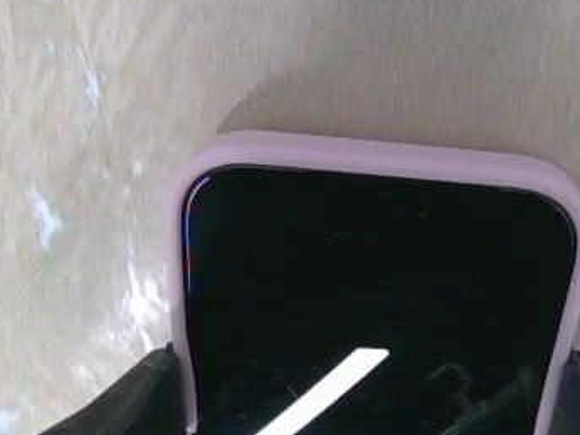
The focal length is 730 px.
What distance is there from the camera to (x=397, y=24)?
0.417 feet

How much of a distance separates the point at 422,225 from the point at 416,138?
0.02 meters

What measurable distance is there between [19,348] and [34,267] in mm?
22

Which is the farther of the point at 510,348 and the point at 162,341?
the point at 162,341

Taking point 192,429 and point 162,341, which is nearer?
point 192,429

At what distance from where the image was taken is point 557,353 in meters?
0.13

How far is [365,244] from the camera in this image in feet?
0.42

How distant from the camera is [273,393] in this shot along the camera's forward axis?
5.63 inches

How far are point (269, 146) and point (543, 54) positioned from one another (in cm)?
5.0

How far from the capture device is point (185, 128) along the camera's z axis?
0.14 m

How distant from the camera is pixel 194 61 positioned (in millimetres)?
138

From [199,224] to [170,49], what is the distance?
3.2cm

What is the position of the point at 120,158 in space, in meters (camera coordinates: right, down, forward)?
(-0.032, -0.011, 0.148)

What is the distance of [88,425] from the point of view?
10.6cm

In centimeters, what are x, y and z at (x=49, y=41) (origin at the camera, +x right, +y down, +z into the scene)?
(-4.3, -3.2, 14.3)

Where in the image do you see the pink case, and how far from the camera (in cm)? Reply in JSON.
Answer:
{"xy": [379, 375], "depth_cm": 13.8}

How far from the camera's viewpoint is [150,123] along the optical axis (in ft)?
0.47
